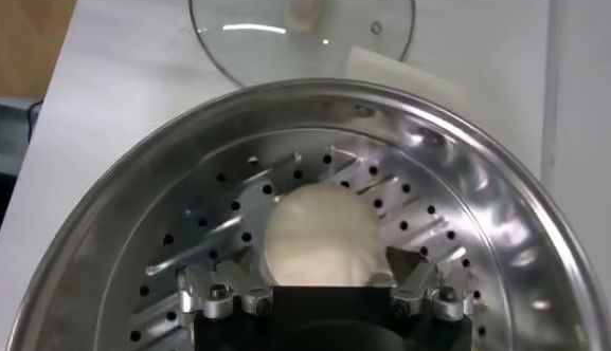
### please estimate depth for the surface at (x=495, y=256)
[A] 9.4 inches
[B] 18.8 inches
A

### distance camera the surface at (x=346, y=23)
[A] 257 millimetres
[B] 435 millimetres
B

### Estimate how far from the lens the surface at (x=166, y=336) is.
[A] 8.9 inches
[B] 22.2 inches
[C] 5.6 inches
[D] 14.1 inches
A

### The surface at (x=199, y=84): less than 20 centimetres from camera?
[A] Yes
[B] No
B

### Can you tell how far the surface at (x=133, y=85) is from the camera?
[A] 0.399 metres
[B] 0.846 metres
A

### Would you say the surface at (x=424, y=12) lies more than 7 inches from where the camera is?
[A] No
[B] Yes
B

